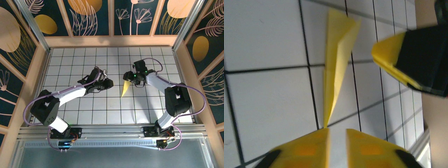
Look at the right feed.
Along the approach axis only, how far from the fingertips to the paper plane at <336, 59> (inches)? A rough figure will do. approx. 6 in
